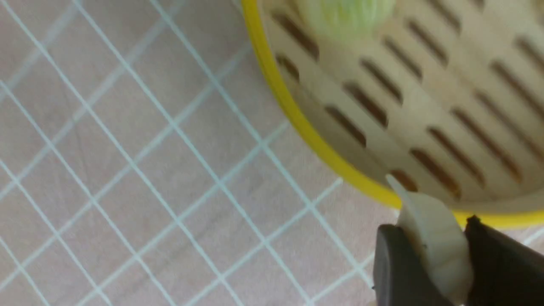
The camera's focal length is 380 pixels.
the cream-white dumpling located at (x=433, y=247) camera depth - 3.6 inches.
the spot at pixel (x=452, y=114) depth estimate - 8.0 inches.
range to the spot at pixel (x=189, y=104) - 10.0 inches.
est. distance the spot at pixel (x=189, y=104) to the cream-white dumpling located at (x=433, y=247) - 7.7 inches.
